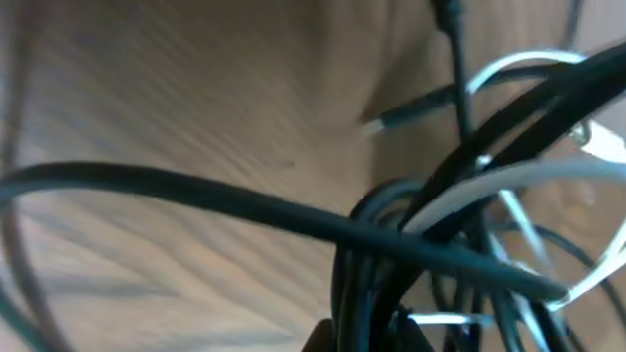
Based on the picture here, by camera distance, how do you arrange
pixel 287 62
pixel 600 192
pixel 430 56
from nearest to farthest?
pixel 287 62 → pixel 430 56 → pixel 600 192

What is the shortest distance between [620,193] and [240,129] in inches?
19.01

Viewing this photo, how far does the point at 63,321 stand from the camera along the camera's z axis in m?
0.157

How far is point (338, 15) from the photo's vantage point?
174 millimetres

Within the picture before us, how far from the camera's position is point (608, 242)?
1.698 ft

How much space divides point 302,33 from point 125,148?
0.232 feet

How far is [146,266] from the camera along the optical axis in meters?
0.168

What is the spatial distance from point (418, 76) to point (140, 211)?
0.430ft

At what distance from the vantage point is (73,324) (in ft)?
0.524

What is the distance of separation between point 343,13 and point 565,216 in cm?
32.6

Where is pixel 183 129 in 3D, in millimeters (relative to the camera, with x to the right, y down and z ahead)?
(-41, -15, 156)

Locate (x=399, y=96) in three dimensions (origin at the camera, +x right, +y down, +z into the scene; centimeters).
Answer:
(4.0, -3.6, 21.0)

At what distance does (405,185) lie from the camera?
9.13 inches

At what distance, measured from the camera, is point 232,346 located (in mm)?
207

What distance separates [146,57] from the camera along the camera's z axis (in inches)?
5.57

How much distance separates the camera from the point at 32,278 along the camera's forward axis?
0.481 ft

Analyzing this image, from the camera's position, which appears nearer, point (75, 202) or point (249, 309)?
point (75, 202)

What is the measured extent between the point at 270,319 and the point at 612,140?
0.407m

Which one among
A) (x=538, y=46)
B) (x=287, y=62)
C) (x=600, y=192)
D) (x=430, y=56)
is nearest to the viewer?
(x=287, y=62)

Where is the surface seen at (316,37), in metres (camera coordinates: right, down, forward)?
(0.002, -0.051, 0.173)

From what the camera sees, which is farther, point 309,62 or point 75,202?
point 309,62

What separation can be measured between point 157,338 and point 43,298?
0.150ft
